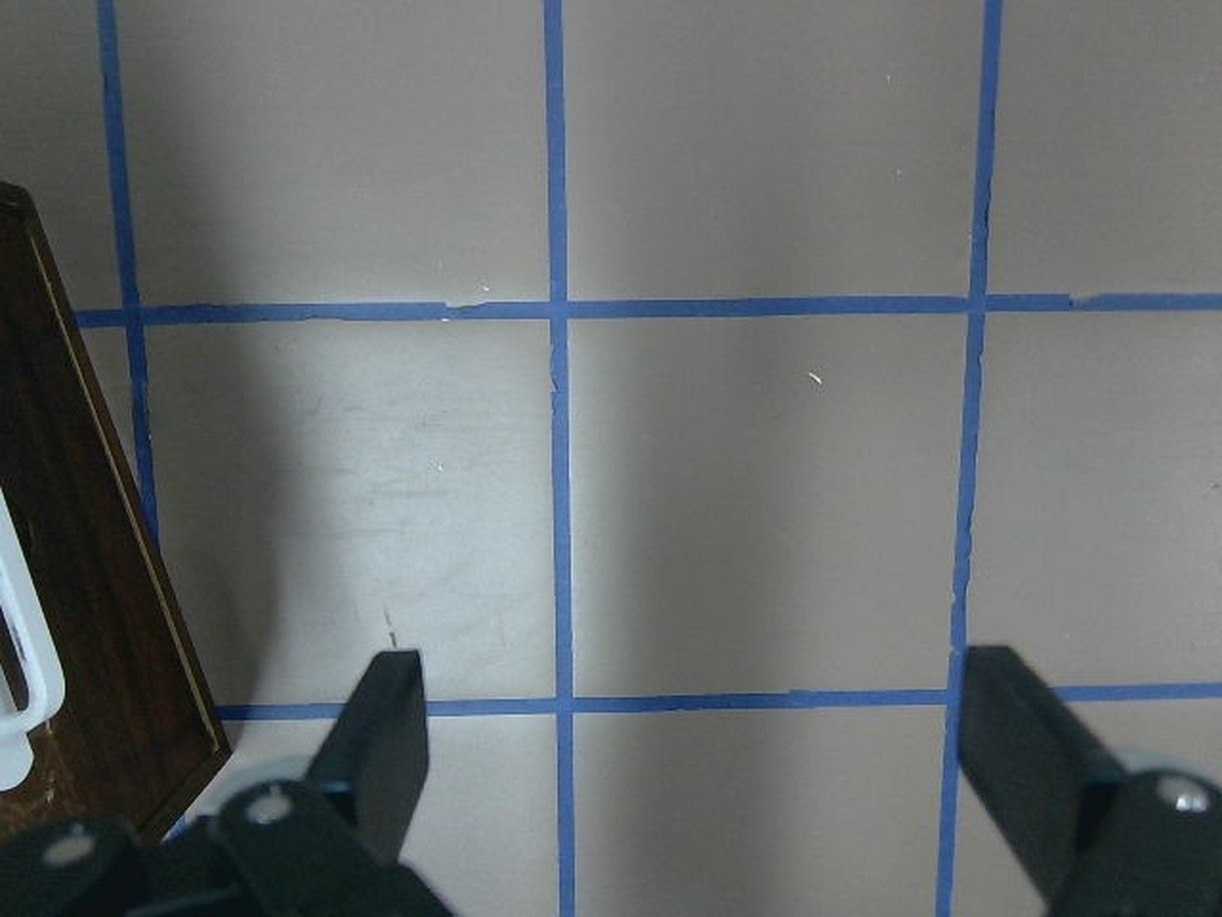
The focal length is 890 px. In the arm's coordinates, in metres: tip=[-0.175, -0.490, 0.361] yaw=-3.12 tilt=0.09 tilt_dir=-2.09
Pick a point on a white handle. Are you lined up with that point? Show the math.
White handle: at (20, 600)
Spot straight below the gripper: (633, 442)
Error right in the image ≈ -0.246 m
Error up in the image ≈ -0.038 m
Image right, in the arm's axes = (cos(yaw), sin(yaw)) = (cos(-3.12), sin(-3.12)) = (-1.000, -0.022)
Image up, in the arm's axes = (-sin(yaw), cos(yaw)) = (0.022, -1.000)
Move = error right · image right + error up · image up = -0.246 · (-1.000, -0.022) + (-0.038) · (0.022, -1.000) = (0.245, 0.043) m
Target = tip + move = (-0.175, -0.490) + (0.245, 0.043) = (0.070, -0.447) m
Distance to move = √(0.245² + 0.043²) = 0.249 m
Lined up (within 0.02 m)? 0.249 ≥ 0.02, so no
